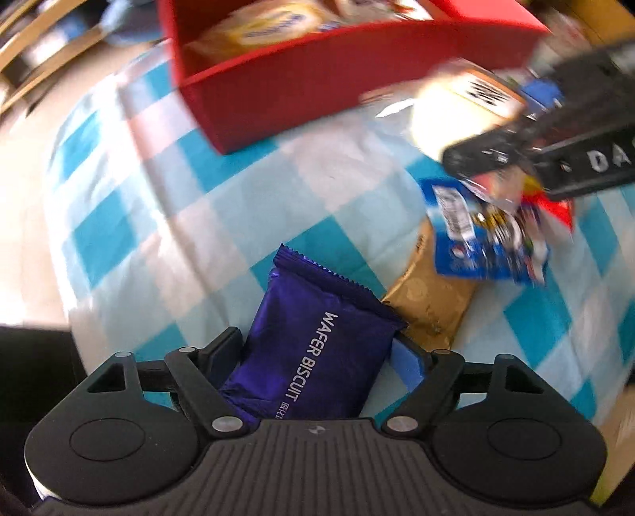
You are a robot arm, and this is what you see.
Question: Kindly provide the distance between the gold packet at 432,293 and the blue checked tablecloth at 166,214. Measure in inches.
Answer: 6.4 in

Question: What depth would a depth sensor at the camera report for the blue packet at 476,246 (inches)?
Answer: 5.4 in

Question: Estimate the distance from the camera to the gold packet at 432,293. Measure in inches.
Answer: 5.8 in

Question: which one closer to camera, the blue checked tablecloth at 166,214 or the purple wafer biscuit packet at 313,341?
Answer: the purple wafer biscuit packet

